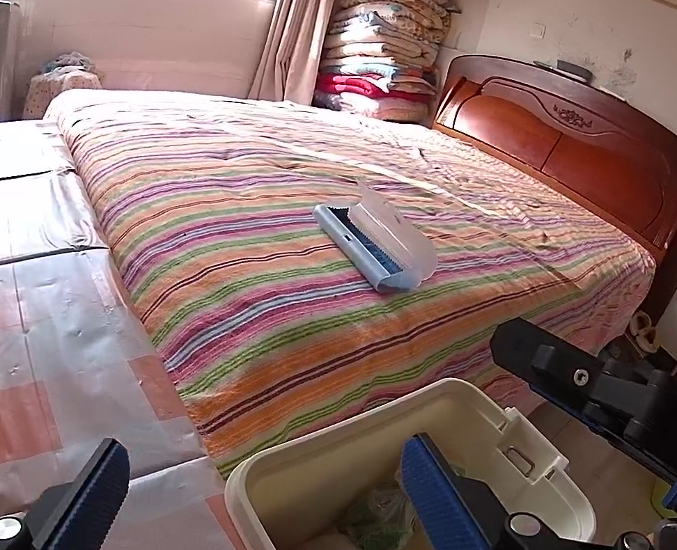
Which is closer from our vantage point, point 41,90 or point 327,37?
point 41,90

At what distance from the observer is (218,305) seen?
1.096 feet

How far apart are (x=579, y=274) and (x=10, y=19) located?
7.441 ft

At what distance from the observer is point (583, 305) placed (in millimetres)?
748

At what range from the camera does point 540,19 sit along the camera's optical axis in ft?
6.306

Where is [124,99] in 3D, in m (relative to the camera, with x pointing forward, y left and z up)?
(1.047, 0.586, 0.528)

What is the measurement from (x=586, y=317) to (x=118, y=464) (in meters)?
0.931

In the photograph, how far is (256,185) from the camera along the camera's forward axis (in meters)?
0.579

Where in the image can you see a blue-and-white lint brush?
(377, 245)

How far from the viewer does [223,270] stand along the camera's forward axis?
1.198ft

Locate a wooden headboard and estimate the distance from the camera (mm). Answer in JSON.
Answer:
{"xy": [586, 161], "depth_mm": 1820}

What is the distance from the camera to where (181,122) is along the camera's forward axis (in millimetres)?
870

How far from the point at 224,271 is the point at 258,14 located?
278.4 cm

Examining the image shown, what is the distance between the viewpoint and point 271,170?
0.660 m

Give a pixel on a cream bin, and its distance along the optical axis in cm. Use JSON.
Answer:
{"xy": [538, 461], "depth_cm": 27.9}

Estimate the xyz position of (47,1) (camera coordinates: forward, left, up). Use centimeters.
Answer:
(162.2, 150.1, 163.4)

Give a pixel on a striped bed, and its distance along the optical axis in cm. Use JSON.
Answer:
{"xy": [336, 217], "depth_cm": 49.7}

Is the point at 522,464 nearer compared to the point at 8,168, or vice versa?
the point at 522,464

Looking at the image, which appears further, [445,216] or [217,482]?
[445,216]

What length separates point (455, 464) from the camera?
31.6cm

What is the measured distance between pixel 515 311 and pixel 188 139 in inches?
24.53
